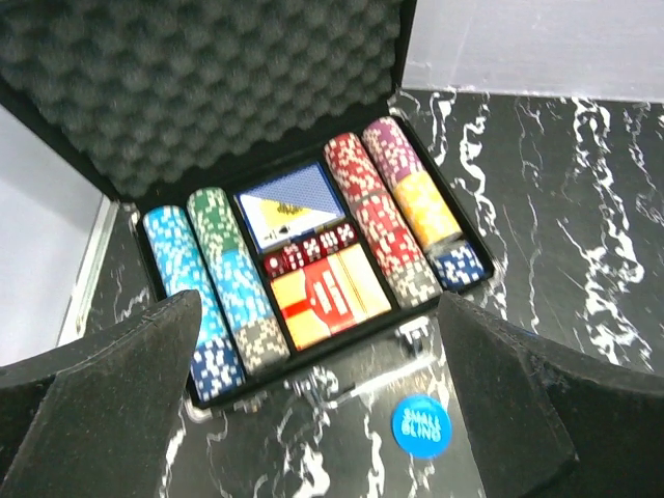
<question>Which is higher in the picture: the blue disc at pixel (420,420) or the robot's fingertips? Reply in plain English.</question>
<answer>The robot's fingertips are higher in the picture.</answer>
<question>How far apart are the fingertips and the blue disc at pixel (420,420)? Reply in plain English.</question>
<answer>My estimate: 254 mm.</answer>
